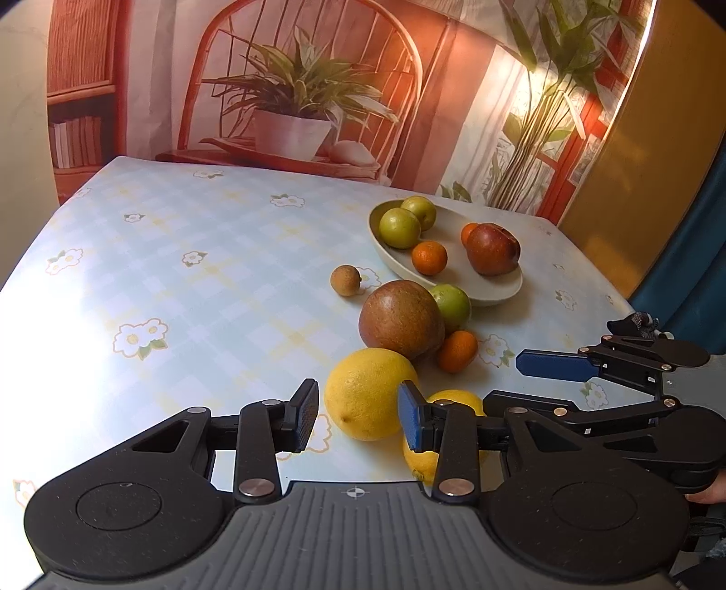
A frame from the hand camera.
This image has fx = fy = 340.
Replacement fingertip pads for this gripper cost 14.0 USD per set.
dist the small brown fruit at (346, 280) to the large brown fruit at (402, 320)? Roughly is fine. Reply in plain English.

The 3D distance between the small brown fruit at (346, 280) and the large brown fruit at (402, 320) comes to 0.09 m.

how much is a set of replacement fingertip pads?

14.0 USD

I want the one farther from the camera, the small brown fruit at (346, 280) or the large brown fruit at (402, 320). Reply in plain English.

Out of the small brown fruit at (346, 280) and the large brown fruit at (402, 320), the one further from the camera is the small brown fruit.

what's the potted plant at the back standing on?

a red chair

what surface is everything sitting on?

A table covered with a pale blue and white checked cloth with a flower print.

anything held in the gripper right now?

No, the jaws are open with nothing gripped between them.

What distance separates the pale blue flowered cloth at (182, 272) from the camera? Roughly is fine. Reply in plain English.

The pale blue flowered cloth at (182, 272) appears at a camera distance of 0.28 m.

